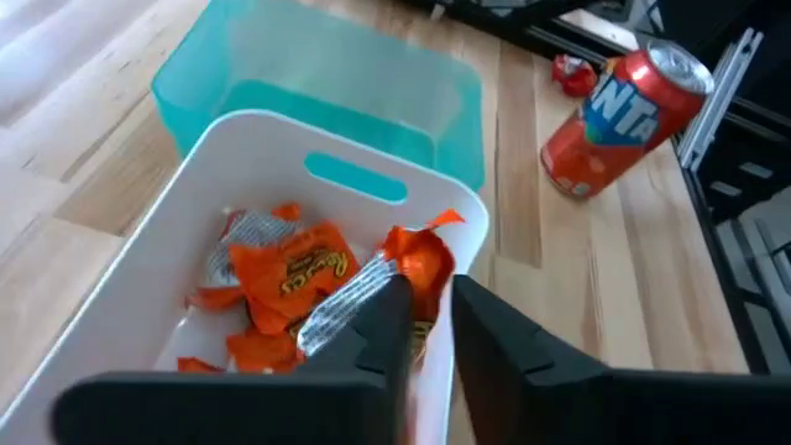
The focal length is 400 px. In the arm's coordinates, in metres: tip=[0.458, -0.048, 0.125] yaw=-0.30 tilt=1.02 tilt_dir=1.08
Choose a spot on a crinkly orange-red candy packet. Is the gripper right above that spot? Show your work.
Crinkly orange-red candy packet: at (418, 249)
Where the gripper would land: (435, 295)
Offset right in the picture: about -0.007 m
Offset up in the picture: about 0.010 m
Picture right, in the arm's axes = (cos(yaw), sin(yaw)) = (cos(-0.30), sin(-0.30)) = (0.955, -0.296)
Picture up, in the arm's axes = (-sin(yaw), cos(yaw)) = (0.296, 0.955)
Move = offset right * picture right + offset up * picture up = -0.007 * (0.955, -0.296) + 0.010 * (0.296, 0.955) = (-0.004, 0.012) m
Target = tip + move = (0.458, -0.048) + (-0.004, 0.012) = (0.454, -0.036) m
Length of the move = sqrt((-0.004)^2 + 0.012^2) = 0.013 m
Lined up (within 0.02 m)? 0.013 < 0.02, so yes
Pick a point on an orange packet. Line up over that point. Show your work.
Orange packet: at (292, 272)
Where the gripper would land: (435, 295)
Offset right in the picture: about -0.039 m
Offset up in the picture: about 0.054 m
Picture right, in the arm's axes = (cos(yaw), sin(yaw)) = (cos(-0.30), sin(-0.30)) = (0.955, -0.296)
Picture up, in the arm's axes = (-sin(yaw), cos(yaw)) = (0.296, 0.955)
Move = offset right * picture right + offset up * picture up = -0.039 * (0.955, -0.296) + 0.054 * (0.296, 0.955) = (-0.021, 0.063) m
Target = tip + move = (0.458, -0.048) + (-0.021, 0.063) = (0.437, 0.015) m
Length of the move = sqrt((-0.021)^2 + 0.063^2) = 0.066 m
Lined up already (within 0.02 m)? 0.066 >= 0.02, so no
